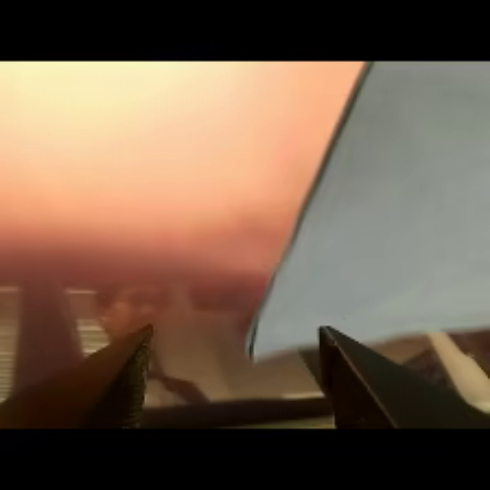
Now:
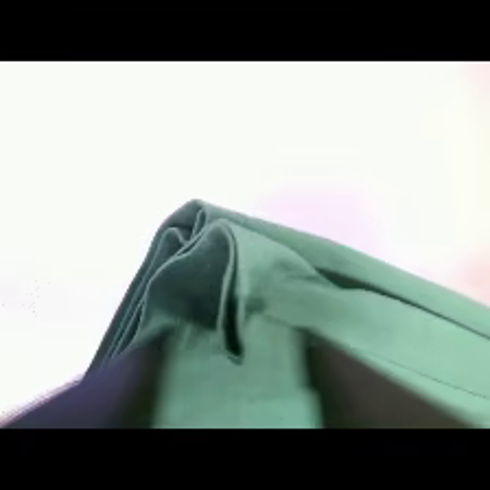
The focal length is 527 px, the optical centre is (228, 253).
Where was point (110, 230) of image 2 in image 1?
out of view
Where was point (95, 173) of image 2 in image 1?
out of view
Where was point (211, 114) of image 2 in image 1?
out of view
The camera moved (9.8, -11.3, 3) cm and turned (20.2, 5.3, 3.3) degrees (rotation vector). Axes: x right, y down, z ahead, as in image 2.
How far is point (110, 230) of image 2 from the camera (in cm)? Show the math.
Same point in image 1: out of view, so can't triangulate
Estimated depth ≈ 19.5 cm
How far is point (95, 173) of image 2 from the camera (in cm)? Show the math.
Same point in image 1: out of view, so can't triangulate
Estimated depth ≈ 18.7 cm
